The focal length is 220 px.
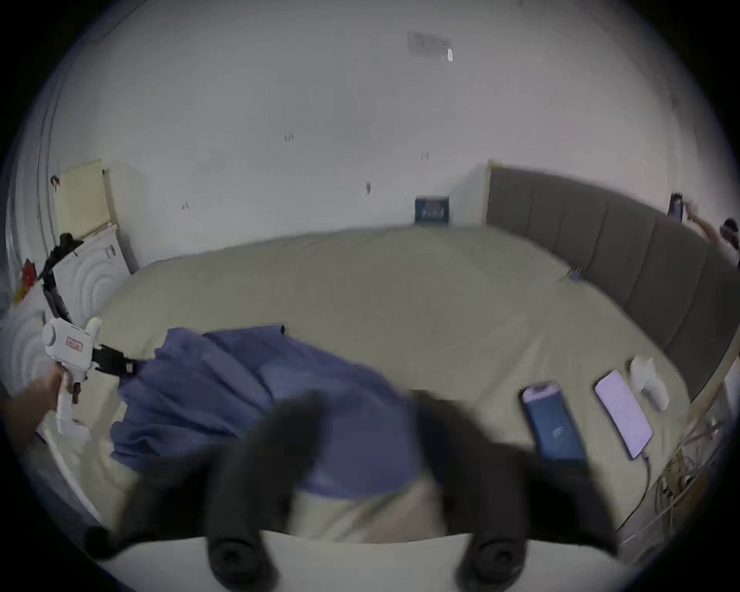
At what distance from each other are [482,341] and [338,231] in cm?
85.0

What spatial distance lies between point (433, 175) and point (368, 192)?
327mm

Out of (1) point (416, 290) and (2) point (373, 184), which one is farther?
(2) point (373, 184)

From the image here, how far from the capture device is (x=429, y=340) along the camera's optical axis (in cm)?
35.0

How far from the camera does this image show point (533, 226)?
1.953 feet

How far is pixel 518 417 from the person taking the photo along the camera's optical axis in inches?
8.41

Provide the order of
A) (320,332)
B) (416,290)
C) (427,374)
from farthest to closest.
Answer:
(416,290), (320,332), (427,374)

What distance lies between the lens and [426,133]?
81.2 centimetres

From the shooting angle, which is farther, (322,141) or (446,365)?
(322,141)

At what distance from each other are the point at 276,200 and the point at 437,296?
2.767 feet

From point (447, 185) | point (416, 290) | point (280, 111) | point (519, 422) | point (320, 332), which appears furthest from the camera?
point (447, 185)

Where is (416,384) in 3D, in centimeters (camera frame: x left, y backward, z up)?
(-6.3, -28.0, -12.0)

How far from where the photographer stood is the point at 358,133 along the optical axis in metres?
0.787

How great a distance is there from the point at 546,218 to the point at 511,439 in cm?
67.2

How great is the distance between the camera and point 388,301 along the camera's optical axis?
1.496ft

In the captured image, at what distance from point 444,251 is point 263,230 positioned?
0.825 meters

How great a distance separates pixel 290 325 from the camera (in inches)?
16.00

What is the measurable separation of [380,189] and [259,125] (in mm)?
647

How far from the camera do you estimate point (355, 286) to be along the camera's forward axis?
516 mm

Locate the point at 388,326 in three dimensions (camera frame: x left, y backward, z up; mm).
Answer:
(-33, -387, -54)

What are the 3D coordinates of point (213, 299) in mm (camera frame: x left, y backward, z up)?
(436, -512, -7)

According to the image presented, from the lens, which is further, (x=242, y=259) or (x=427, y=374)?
(x=242, y=259)

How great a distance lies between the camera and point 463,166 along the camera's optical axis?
90.6cm
